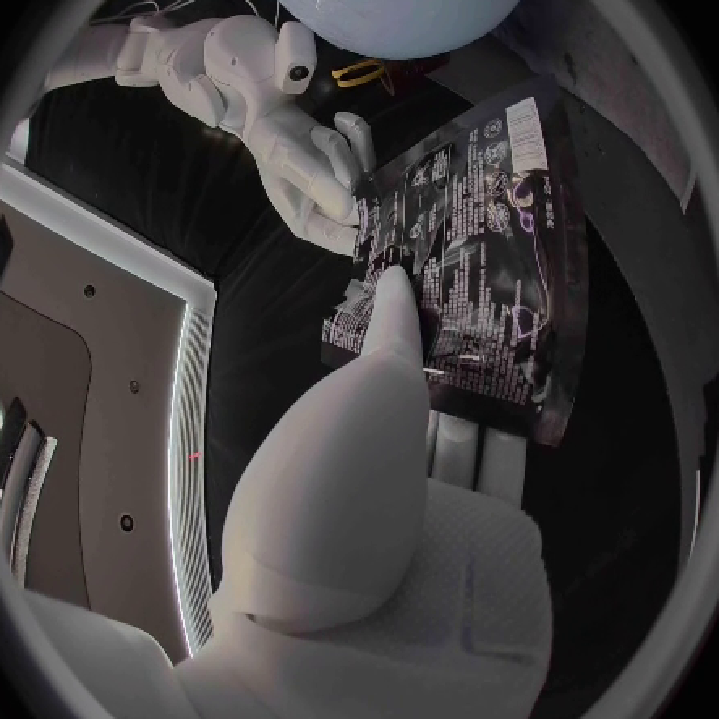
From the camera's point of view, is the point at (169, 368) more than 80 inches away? No
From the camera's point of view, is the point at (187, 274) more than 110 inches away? No
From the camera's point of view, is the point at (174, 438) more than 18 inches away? Yes
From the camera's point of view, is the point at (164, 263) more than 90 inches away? No
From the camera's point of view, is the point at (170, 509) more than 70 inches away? No
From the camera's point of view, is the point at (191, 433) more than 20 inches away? Yes
